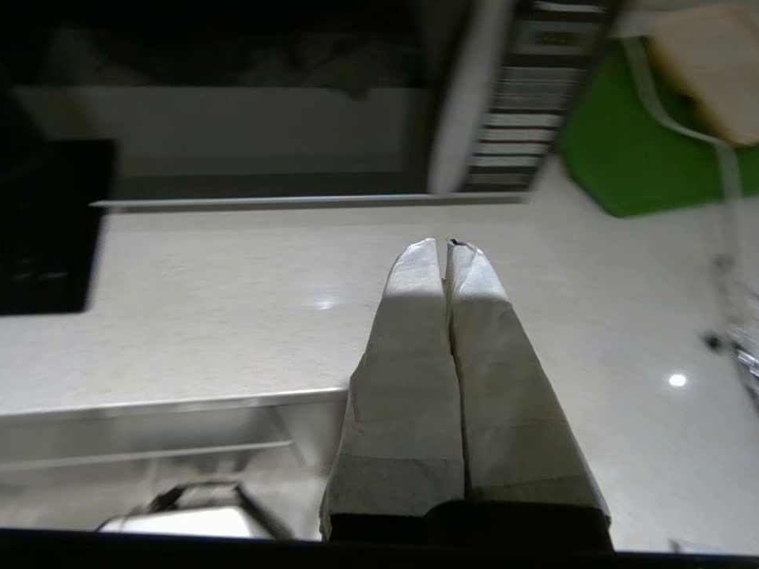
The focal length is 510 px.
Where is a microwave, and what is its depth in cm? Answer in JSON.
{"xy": [279, 99], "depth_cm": 44.7}
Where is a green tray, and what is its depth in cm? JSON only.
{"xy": [640, 167], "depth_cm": 66.6}
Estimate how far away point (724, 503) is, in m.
0.496
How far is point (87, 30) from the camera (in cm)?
37.0
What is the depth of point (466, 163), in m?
0.517
